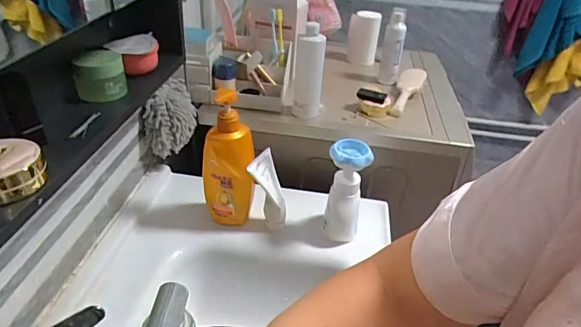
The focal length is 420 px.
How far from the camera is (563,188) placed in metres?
0.221

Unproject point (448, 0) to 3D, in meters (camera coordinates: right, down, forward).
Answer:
(0.748, -0.770, 1.954)

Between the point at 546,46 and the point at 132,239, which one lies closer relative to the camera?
the point at 132,239

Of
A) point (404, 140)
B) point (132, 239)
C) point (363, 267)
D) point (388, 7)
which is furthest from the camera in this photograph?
point (388, 7)

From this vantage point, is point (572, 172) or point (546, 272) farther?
point (546, 272)

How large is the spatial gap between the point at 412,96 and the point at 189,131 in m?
0.546

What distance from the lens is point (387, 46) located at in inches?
41.54

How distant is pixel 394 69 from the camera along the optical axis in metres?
1.107

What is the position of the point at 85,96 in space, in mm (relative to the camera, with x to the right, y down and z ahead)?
(-273, -90, 558)

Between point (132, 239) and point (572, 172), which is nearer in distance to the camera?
point (572, 172)

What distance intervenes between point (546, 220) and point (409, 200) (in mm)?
730

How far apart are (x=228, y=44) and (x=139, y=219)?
434 millimetres

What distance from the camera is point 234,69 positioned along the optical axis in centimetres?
92.2

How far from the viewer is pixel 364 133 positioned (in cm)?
92.8

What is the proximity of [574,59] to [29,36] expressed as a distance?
9.248 ft

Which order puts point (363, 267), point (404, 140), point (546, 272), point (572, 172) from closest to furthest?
point (572, 172), point (546, 272), point (363, 267), point (404, 140)

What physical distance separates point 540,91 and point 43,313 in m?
2.363

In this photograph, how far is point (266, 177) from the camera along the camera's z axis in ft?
2.522

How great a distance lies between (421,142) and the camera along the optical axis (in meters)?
0.884

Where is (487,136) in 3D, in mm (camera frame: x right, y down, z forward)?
(1142, -158, 2402)

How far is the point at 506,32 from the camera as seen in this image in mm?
2019

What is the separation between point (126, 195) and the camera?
80.7 centimetres

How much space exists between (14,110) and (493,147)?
2.533m
